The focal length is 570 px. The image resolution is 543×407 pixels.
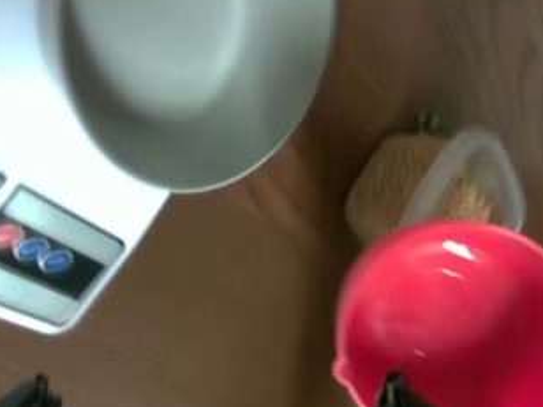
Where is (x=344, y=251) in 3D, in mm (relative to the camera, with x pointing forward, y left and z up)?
(464, -57, -38)

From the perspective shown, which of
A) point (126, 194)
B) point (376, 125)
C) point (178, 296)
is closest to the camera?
point (126, 194)

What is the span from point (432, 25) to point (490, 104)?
139 mm

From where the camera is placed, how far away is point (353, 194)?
42.9cm

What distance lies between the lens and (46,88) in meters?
0.212

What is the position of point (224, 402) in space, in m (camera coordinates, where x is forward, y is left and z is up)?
(0.428, 0.036, -0.150)

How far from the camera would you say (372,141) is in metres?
0.436

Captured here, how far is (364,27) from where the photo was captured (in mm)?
385

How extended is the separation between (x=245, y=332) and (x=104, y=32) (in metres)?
0.257

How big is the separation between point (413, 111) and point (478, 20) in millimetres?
95

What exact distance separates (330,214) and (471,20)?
0.193 meters

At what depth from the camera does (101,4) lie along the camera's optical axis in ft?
0.697

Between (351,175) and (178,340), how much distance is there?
0.175 meters

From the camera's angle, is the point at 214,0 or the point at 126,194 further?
the point at 126,194

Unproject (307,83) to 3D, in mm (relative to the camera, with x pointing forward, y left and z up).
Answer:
(246, -15, 51)

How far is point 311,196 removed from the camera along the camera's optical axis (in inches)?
16.14

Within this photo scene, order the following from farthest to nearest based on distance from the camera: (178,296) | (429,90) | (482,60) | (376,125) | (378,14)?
(482,60) → (429,90) → (376,125) → (378,14) → (178,296)

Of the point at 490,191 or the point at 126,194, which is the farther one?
the point at 490,191

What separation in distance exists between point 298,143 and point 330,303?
6.28 inches

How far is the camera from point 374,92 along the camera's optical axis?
1.367ft

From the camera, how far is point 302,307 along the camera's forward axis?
0.452m

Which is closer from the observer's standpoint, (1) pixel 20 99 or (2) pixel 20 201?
(1) pixel 20 99

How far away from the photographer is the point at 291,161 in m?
0.383
